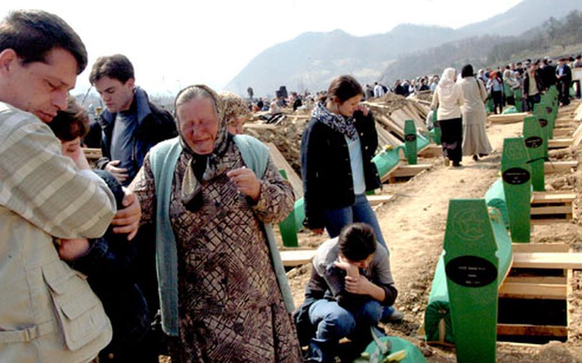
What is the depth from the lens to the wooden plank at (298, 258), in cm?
567.2
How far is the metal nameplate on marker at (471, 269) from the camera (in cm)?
319.1
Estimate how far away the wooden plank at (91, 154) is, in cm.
656.6
